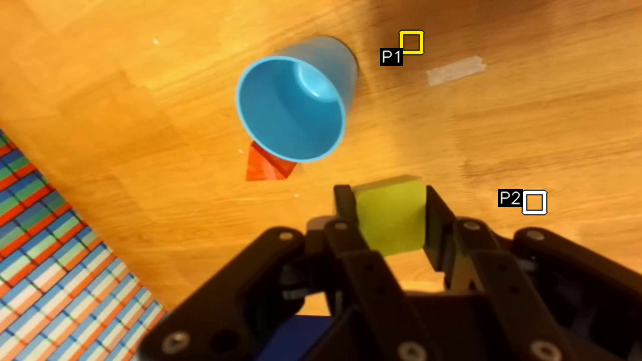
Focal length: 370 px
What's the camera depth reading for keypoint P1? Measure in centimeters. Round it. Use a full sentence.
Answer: The distance from the camera to keypoint P1 comes out to 28 cm.
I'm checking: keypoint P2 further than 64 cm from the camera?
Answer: No
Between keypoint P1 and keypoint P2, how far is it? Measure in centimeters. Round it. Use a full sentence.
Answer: The straight-line distance between keypoint P2 and keypoint P1 is 18 cm.
